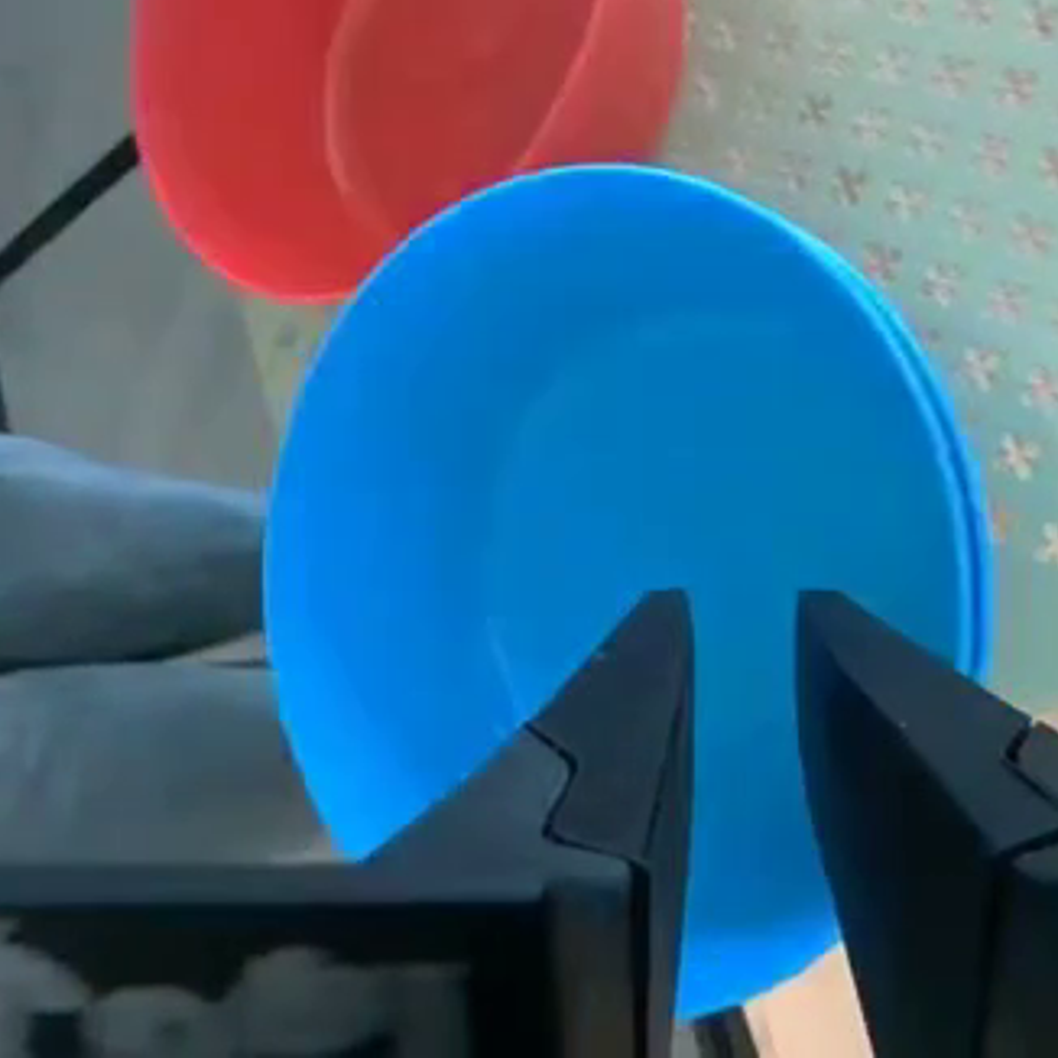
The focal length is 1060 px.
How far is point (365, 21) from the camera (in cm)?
24.1
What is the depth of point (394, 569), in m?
0.175
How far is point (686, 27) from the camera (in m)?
0.206
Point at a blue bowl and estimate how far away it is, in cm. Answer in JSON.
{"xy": [621, 410], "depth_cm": 17.5}
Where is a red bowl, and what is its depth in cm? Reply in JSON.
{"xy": [413, 47], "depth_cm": 23.6}
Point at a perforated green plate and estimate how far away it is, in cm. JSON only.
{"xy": [997, 86], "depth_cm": 17.7}
